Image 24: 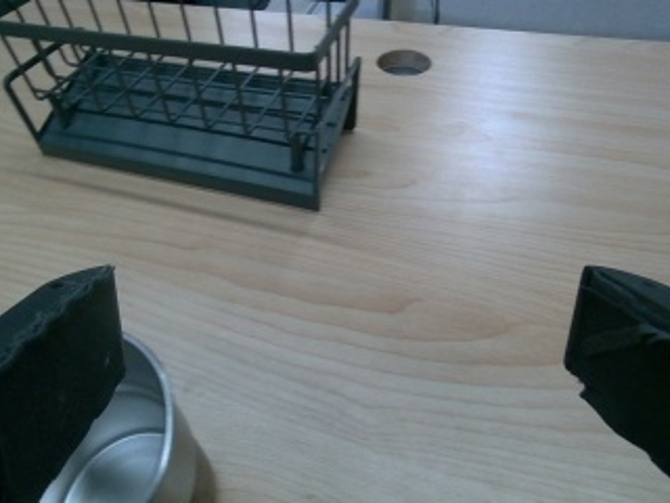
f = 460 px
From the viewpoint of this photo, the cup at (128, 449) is 7.6 inches away.
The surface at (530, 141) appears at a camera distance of 13.5 inches.
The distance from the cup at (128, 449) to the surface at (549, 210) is 10.7 inches.
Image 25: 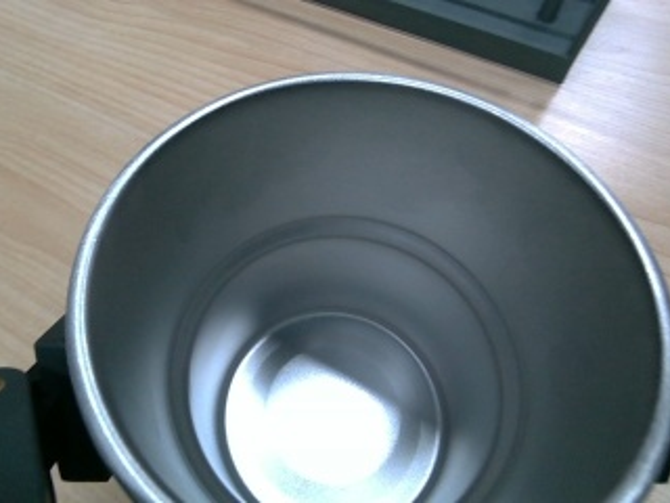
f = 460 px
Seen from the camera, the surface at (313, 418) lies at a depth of 4.2 inches.
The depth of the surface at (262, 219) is 3.3 inches.
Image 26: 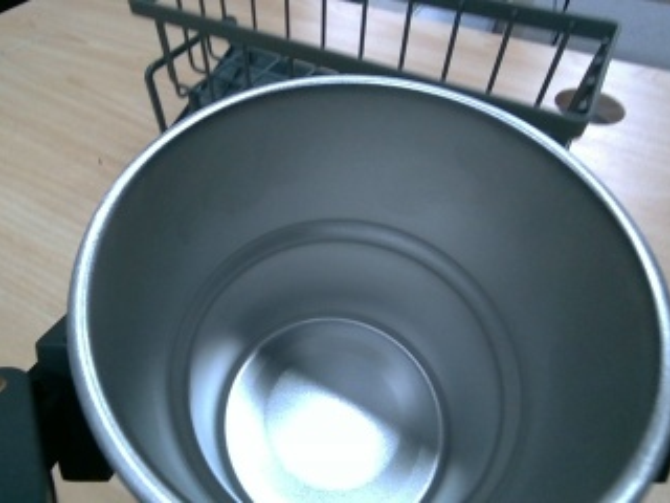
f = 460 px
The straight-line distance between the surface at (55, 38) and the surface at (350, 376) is 18.6 inches.
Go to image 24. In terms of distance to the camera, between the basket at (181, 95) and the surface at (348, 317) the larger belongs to the basket at (181, 95).
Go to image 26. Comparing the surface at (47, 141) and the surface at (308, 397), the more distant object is the surface at (47, 141).
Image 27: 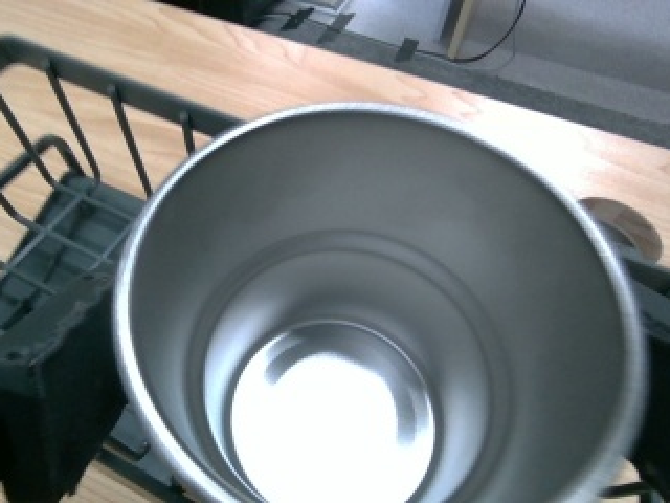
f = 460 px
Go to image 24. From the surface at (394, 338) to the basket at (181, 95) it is 9.4 inches.
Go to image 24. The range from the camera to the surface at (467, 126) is 14.0 inches.
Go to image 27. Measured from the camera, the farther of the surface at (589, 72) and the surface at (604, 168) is the surface at (589, 72).
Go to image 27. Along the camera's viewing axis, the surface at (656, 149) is 11.6 inches out.
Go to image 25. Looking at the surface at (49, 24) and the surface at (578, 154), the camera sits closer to the surface at (578, 154).
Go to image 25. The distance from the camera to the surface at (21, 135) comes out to 7.4 inches.
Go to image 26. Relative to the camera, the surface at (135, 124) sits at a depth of 13.0 inches.
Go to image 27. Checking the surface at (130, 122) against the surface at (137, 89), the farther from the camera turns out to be the surface at (130, 122).
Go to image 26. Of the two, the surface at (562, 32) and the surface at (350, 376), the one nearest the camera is the surface at (350, 376).
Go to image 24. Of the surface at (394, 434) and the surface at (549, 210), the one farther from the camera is the surface at (549, 210).
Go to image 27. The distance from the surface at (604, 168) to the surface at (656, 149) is 1.7 inches.
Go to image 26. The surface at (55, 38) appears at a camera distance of 16.3 inches.
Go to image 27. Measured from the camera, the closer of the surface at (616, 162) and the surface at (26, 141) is the surface at (26, 141).
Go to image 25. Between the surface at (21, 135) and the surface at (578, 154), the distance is 9.3 inches.
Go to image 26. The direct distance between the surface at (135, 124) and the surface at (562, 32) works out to 11.0 inches.
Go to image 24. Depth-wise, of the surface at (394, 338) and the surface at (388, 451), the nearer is the surface at (388, 451).
